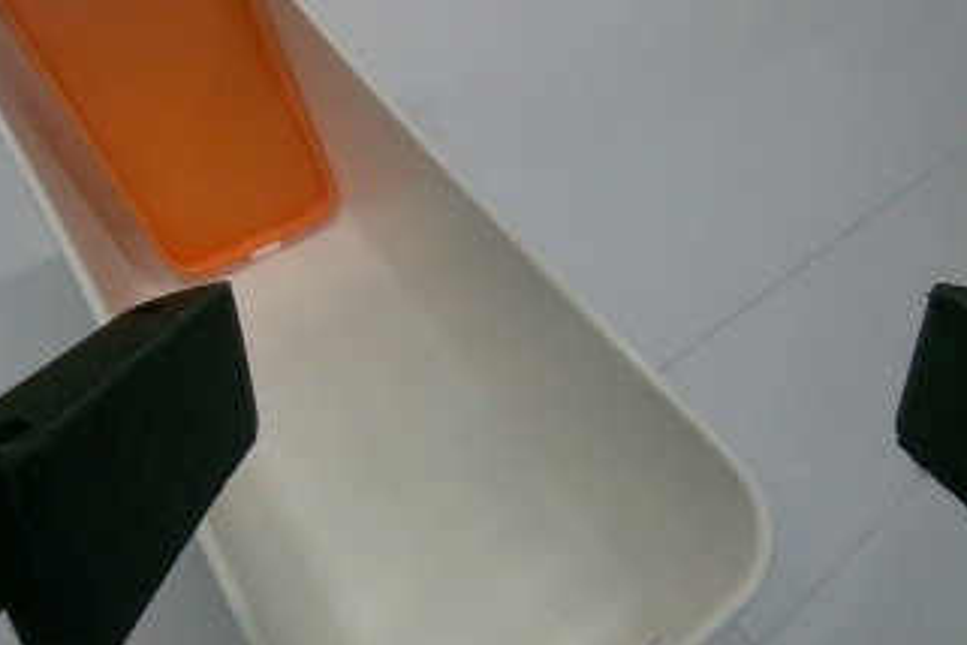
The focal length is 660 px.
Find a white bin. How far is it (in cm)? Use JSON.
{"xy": [486, 534], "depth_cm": 21.9}
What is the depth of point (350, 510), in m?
0.221
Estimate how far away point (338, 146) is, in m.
0.247
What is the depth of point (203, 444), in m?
0.078
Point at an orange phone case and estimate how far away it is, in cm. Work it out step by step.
Location: (167, 73)
Edges: (94, 153), (269, 36)
Size in the image = √((269 − 94)² + (153 − 36)²) = 211 px
True size ≈ 7.6 cm
Depth = focal length × true size ÷ size in the image = 660 × 7.6 ÷ 211 = 23.8 cm
